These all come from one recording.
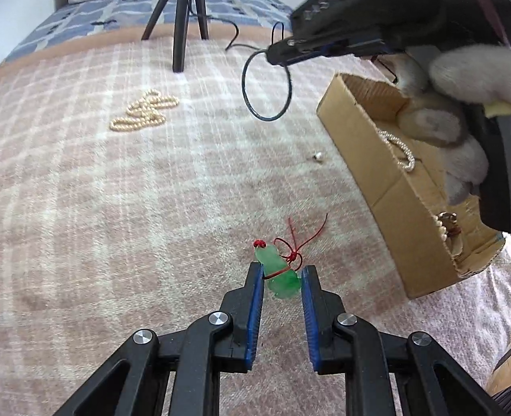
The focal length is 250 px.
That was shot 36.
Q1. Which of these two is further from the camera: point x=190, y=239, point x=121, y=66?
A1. point x=121, y=66

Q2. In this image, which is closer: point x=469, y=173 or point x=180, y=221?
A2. point x=469, y=173

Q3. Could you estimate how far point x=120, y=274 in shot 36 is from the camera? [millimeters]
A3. 145

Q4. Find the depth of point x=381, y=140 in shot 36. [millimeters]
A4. 195

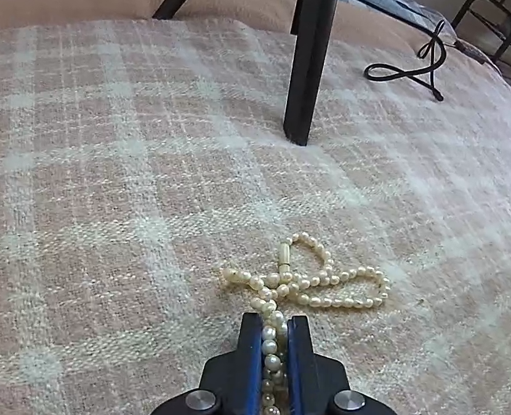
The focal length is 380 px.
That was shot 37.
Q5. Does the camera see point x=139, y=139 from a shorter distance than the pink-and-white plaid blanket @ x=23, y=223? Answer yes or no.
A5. No.

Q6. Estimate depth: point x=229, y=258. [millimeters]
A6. 135

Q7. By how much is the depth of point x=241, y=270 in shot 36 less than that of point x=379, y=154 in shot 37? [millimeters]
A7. 37

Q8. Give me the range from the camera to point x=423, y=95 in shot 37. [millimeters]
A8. 287

